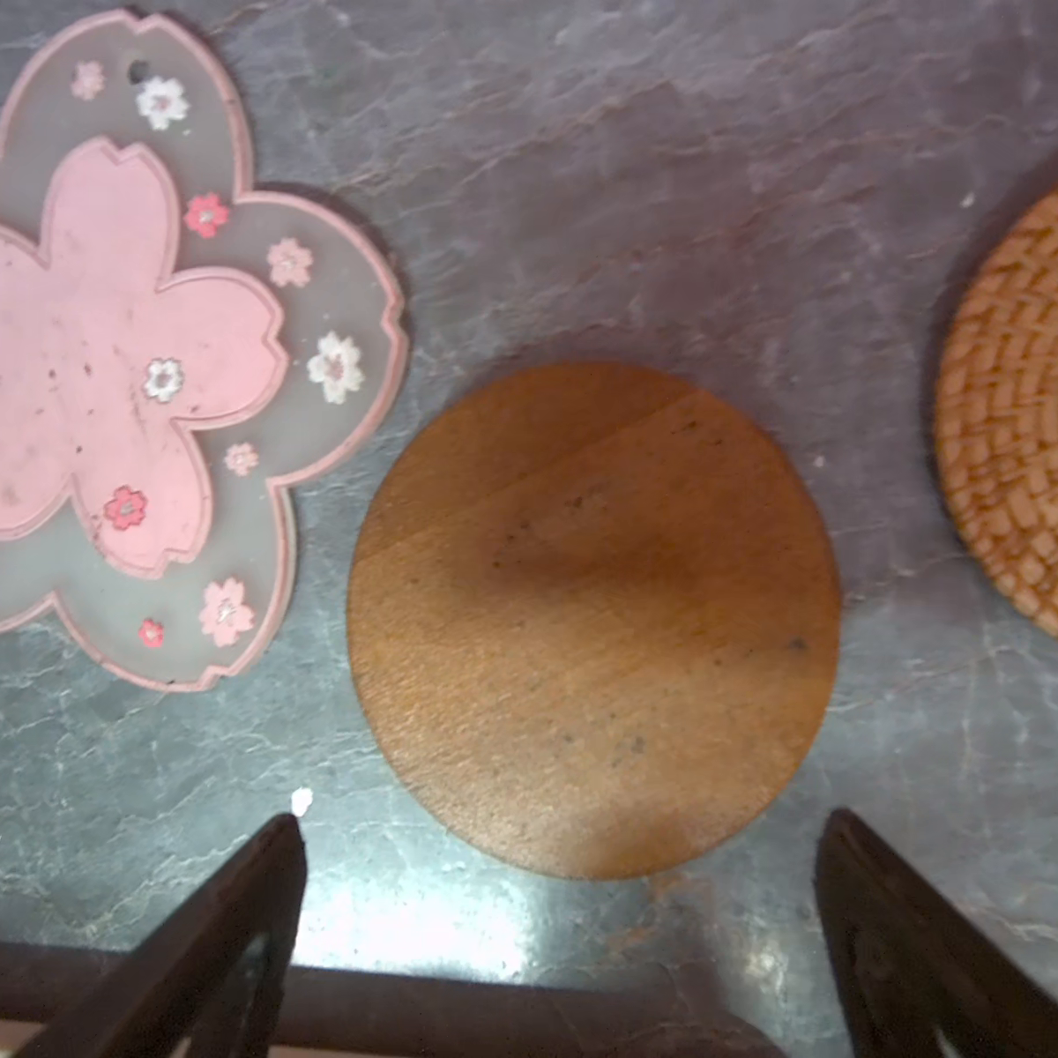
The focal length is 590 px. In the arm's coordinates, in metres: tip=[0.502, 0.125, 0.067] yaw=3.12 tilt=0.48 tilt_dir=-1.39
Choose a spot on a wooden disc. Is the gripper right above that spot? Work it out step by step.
Wooden disc: at (592, 622)
Where the gripper would land: (572, 760)
Gap right in the picture ≈ 0.004 m
Gap up in the picture ≈ 0.029 m
Picture right, in the arm's axes = (cos(yaw), sin(yaw)) = (cos(3.12), sin(3.12)) = (-1.000, 0.022)
Picture up, in the arm's axes = (-sin(yaw), cos(yaw)) = (-0.022, -1.000)
Move = gap right × picture right + gap up × picture up = 0.004 × (-1.000, 0.022) + 0.029 × (-0.022, -1.000) = (-0.005, -0.029) m
Goal = tip + move = (0.502, 0.125) + (-0.005, -0.029) = (0.497, 0.096) m
Length of the move = √((-0.005)² + (-0.029)²) = 0.029 m
Lined up (within 0.02 m)? 0.029 ≥ 0.02, so no
